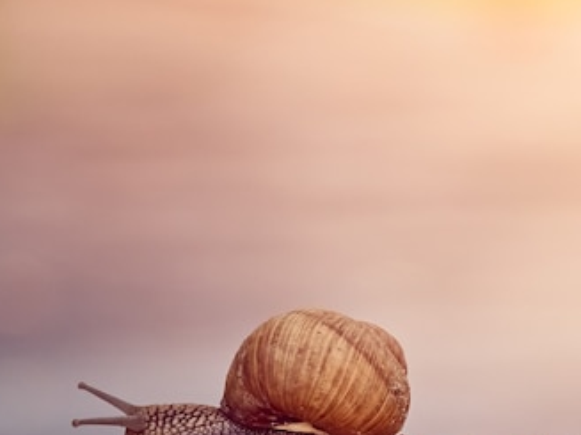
Q1. Find the depth of the snail shell. Give it in cm. Answer in JSON.
A1. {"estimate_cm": 48.4}

Q2. What's the depth to point 288,380? Give it in cm. Answer in JSON.
A2. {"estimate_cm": 48.6}

Q3. Tell me the distance from the camera to point 320,359. Give it in cm. Answer in JSON.
A3. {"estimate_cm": 48.5}

Q4. The snail shell at 320,379 from point 320,359, distance? Give it in cm. Answer in JSON.
A4. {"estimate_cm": 0.4}

